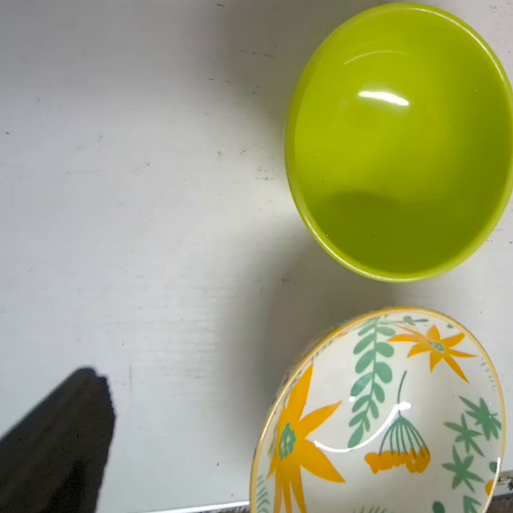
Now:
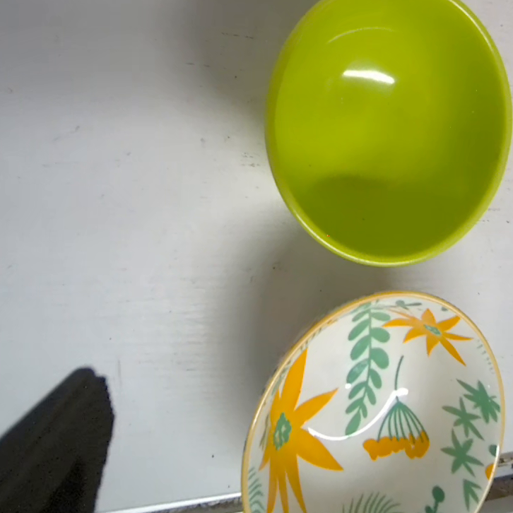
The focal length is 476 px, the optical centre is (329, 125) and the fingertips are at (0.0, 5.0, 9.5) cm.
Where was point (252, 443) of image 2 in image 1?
[261, 452]
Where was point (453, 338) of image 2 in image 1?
[457, 355]
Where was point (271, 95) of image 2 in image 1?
[292, 113]
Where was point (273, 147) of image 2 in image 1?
[291, 162]
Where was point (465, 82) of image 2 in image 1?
[475, 107]
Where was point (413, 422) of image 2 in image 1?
[415, 437]
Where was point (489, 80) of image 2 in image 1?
[499, 107]
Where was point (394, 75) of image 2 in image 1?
[407, 98]
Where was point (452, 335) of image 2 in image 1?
[456, 352]
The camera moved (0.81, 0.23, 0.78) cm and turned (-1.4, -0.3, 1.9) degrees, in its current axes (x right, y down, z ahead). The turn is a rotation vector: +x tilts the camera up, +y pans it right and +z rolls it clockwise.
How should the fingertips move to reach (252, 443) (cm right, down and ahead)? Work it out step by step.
Same point in image 1: (261, 452)
Lens distortion: small
Corrected for the turn = (261, 452) rotated by (1.4, 0.3, -1.9) degrees = (275, 437)
Disparity in x = 275 - 252 = 23 px
Pixels from centre = 275 - 329 = -54 px
Depth = (focal length · move right - pixels from centre · move ahead) / disparity = (476 · 0.81 - (-54) · 0.78) / 23 = (385.56 - (-42.12)) / 23 = 427.68 / 23 = 18.6 cm
Right of the camera ≈ -3.0 cm
Down from the camera ≈ 11.7 cm
From the fingertips = (right, down, depth) - fingertips = (-3.0, 11.7, 18.6) - (0.0, 5.0, 9.5) = (-3.0, 6.7, 9.1) cm
If I closed now, would that point be between the fingertips? no
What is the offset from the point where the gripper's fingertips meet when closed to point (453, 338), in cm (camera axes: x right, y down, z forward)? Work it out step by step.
Same point in image 1: (457, 355)
Lens distortion: small, but non-square pixels can throw off triangulation
Depth by eye ≈ 22.4 cm
Right of the camera ≈ 5.9 cm
Down from the camera ≈ 9.4 cm
From the fingertips = (right, down, depth) - fingertips = (5.9, 9.4, 22.4) - (0.0, 5.0, 9.5) = (5.9, 4.4, 12.9) cm
If I closed now, would that point be between the fingertips? no
